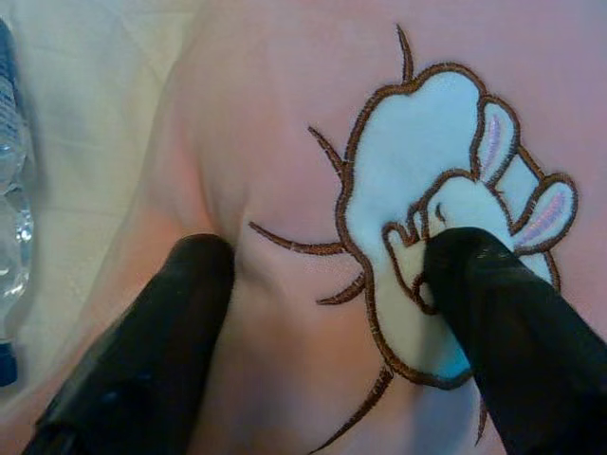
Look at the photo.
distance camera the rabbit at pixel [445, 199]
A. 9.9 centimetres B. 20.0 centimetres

A

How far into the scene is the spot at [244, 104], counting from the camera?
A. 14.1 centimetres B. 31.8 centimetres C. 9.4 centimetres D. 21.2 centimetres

C

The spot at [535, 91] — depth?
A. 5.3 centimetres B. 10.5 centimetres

B

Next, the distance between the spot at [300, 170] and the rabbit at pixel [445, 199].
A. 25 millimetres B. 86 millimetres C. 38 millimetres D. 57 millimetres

C

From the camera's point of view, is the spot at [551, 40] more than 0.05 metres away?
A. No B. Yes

B

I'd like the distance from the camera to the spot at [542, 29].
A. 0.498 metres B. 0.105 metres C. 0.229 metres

B

